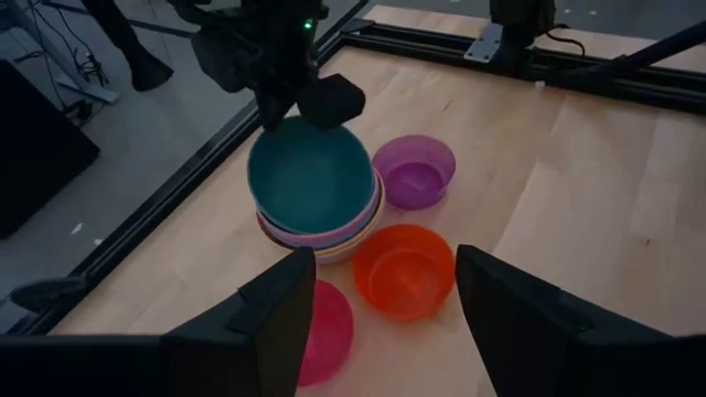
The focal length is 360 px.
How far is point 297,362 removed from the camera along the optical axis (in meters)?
0.09

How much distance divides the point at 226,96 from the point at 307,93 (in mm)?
2032

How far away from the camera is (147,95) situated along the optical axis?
2.29 meters

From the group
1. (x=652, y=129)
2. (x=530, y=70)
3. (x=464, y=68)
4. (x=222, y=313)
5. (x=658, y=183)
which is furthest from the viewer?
(x=464, y=68)

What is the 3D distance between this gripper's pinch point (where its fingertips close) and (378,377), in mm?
324

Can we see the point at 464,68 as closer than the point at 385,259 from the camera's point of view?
No

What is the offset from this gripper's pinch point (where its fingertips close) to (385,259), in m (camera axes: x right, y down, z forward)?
(0.029, 0.056, 0.354)

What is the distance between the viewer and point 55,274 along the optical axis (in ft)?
5.00

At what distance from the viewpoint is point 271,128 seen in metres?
0.39

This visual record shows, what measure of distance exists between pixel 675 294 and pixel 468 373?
24.0 centimetres

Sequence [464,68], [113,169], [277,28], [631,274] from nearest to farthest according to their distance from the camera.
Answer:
1. [277,28]
2. [631,274]
3. [464,68]
4. [113,169]

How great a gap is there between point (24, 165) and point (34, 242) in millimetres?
365

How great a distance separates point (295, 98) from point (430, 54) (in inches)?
18.13

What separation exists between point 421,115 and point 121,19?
2317 millimetres

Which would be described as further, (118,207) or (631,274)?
(118,207)

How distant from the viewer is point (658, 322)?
368mm

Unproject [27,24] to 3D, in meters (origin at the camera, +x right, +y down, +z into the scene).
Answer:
(-1.954, -1.054, 2.110)

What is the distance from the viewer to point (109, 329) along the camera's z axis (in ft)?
1.56

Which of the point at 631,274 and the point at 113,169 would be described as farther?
the point at 113,169

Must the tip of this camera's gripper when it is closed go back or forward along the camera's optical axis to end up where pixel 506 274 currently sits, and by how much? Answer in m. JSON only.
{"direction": "back", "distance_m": 0.025}

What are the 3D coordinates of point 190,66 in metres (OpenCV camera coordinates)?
(-1.134, -0.929, 2.433)

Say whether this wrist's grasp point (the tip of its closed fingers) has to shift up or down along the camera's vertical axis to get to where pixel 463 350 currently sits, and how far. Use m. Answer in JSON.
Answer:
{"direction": "down", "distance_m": 0.142}

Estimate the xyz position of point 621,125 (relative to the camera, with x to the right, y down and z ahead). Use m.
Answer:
(0.403, -0.116, 0.535)

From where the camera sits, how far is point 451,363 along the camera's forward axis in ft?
1.25

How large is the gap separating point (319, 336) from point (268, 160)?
0.22 metres

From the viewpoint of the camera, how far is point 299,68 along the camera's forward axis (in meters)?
0.33

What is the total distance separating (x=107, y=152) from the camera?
1.99m
